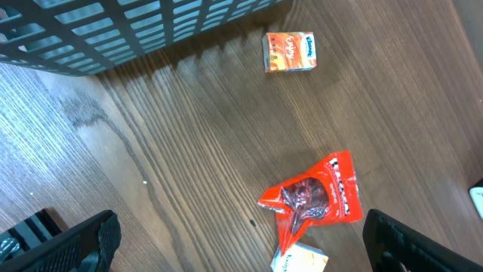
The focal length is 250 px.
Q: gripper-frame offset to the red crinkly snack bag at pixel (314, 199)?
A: 103mm right, then 158mm down, then 199mm forward
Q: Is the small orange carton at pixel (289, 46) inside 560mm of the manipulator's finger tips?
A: yes
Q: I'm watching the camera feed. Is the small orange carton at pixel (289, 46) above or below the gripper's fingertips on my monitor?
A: above
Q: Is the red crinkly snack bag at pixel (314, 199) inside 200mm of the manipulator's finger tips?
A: no
